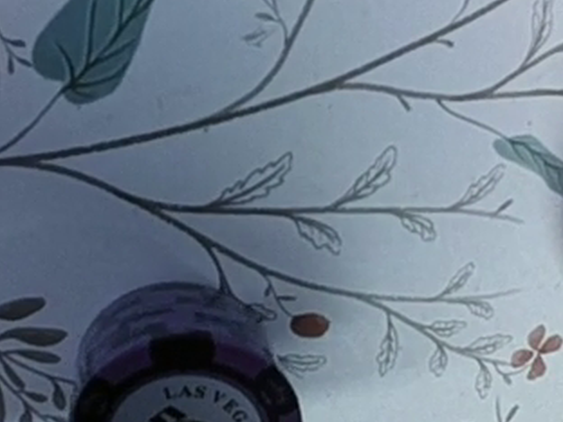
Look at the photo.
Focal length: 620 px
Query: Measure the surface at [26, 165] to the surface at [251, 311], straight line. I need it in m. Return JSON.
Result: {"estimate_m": 0.052}
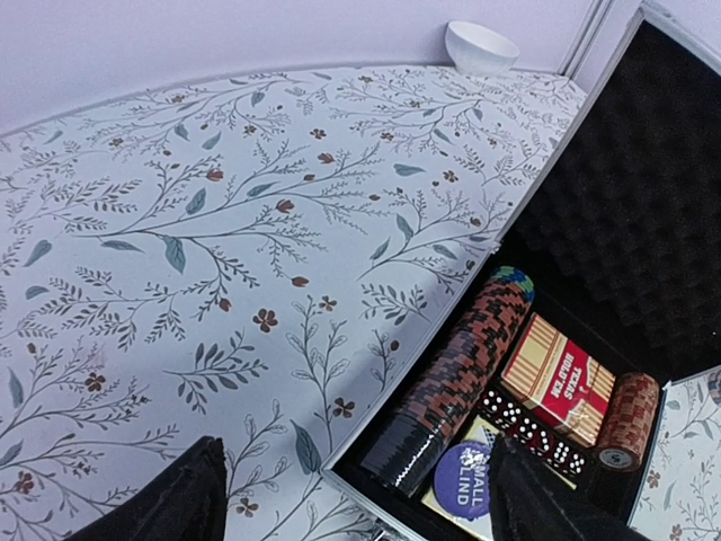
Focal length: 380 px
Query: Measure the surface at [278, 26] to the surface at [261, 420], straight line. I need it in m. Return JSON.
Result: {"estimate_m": 0.449}
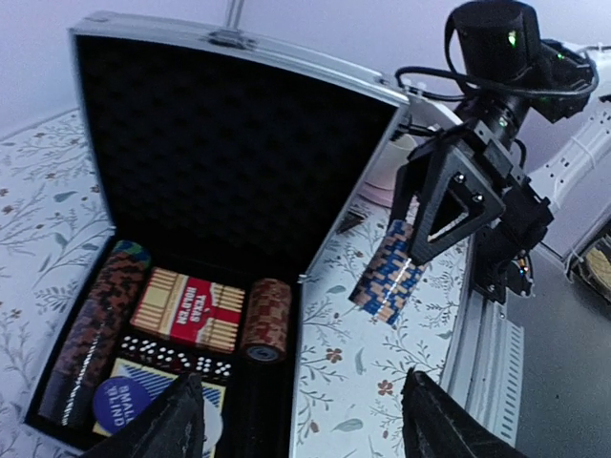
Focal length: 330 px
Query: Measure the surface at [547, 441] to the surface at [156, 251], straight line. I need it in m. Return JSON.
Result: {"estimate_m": 0.509}
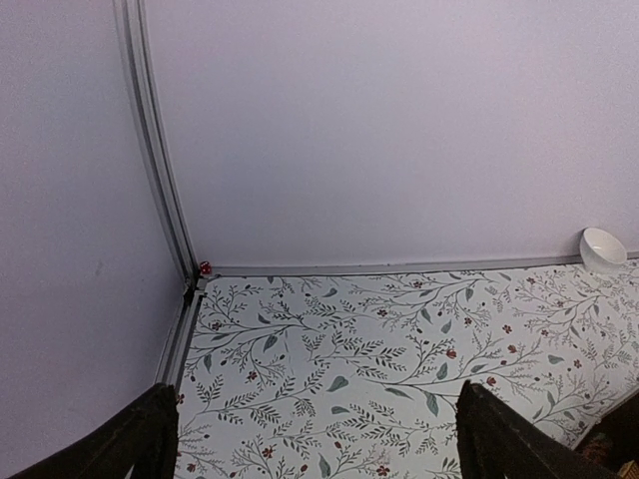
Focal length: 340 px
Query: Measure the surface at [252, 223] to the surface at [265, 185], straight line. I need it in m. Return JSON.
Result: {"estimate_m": 0.077}
